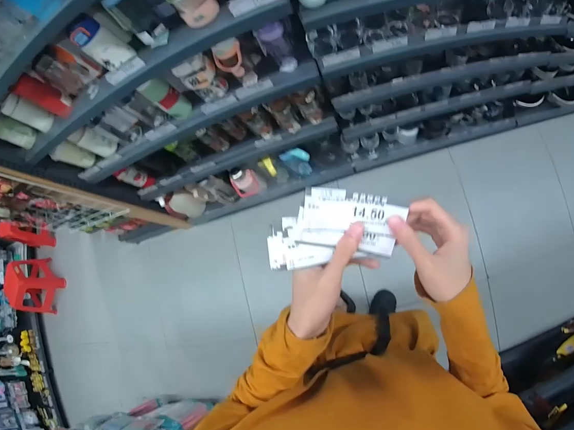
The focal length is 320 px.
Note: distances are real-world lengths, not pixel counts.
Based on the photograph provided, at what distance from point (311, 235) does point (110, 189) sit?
1287mm

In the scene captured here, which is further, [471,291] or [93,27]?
[93,27]

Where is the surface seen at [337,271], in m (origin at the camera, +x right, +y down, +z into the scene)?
(0.047, 0.053, 0.290)

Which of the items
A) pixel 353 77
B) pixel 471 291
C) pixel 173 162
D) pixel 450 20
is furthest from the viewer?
pixel 173 162

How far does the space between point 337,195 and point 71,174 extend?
3.437 ft

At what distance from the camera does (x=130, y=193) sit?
51.09 inches

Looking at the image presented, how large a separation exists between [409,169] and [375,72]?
0.697 metres

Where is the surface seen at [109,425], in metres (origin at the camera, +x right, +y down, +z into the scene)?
(-0.771, 0.919, 0.984)

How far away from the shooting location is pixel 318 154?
142.4 cm

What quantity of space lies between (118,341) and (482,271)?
2.315m

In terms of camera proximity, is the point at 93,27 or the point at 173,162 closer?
the point at 93,27

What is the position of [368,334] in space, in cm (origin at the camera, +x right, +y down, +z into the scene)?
(15.7, 22.7, 55.8)

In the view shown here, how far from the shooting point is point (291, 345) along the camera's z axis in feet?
1.010

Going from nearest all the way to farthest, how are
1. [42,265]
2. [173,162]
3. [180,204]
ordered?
[173,162] → [180,204] → [42,265]

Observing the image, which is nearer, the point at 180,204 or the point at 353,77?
the point at 353,77

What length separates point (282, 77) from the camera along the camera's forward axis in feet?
2.588

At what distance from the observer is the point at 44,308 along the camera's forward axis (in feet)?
6.855

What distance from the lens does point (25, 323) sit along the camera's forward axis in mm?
2019

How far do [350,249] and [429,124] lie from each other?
3.867ft

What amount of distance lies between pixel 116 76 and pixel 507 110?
158.8 cm

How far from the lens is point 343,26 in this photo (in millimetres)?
746

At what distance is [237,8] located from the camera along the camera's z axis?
53.1cm

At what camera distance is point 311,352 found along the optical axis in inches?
12.66
